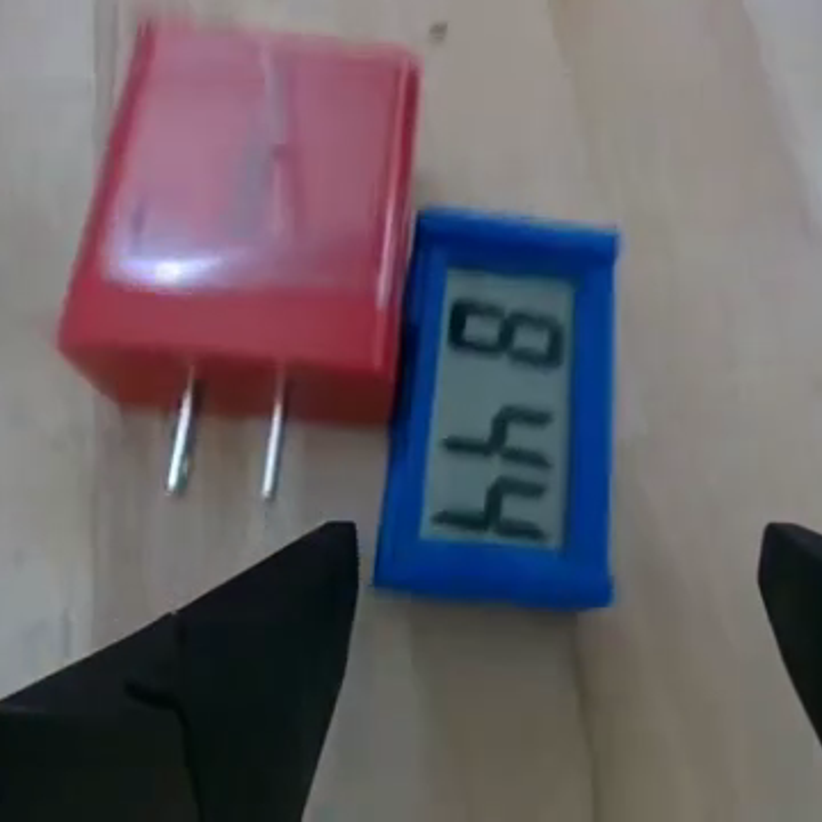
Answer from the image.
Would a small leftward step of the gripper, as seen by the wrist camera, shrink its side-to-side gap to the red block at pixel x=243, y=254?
yes
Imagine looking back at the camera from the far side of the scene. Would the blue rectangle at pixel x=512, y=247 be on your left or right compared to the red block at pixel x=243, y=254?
left
